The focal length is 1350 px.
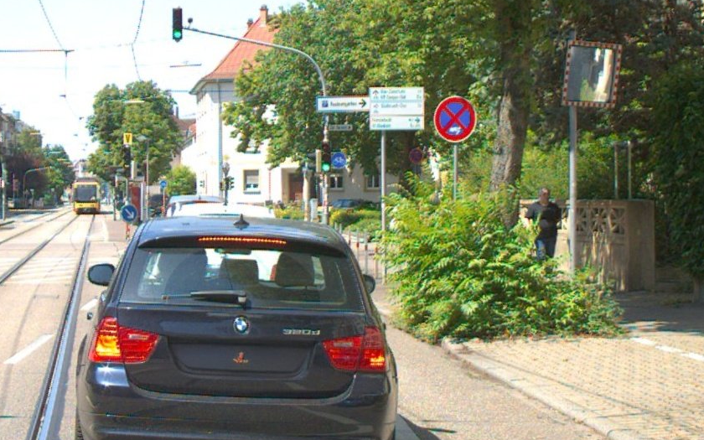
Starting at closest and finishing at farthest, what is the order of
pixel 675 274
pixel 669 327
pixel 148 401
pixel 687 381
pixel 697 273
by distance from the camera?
pixel 148 401 < pixel 687 381 < pixel 669 327 < pixel 697 273 < pixel 675 274

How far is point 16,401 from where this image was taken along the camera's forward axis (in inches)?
396

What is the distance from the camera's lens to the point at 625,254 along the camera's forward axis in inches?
885

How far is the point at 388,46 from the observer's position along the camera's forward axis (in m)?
47.5

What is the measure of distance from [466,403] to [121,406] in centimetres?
506

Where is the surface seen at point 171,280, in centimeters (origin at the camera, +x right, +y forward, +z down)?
(-92, 683, 29)

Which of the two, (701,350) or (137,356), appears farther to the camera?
(701,350)

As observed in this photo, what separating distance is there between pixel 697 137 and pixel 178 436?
526 inches

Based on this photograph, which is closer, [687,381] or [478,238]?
[687,381]

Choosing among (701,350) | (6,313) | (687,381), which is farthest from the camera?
(6,313)

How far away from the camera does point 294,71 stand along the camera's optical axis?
5820cm

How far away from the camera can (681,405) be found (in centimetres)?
1085

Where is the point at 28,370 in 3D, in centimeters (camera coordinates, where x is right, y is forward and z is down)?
(-290, 1195, 130)

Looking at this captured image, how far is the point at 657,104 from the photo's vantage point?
63.3ft

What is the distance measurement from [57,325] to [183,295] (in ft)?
32.2

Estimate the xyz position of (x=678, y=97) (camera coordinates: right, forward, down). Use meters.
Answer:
(4.39, 18.90, -1.58)

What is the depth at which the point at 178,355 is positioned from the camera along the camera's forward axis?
21.4 ft

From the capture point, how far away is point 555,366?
13.6 m

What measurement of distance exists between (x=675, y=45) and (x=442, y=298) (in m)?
7.90

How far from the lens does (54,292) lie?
22189mm

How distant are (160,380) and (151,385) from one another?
0.05 meters

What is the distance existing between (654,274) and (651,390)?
34.9 feet
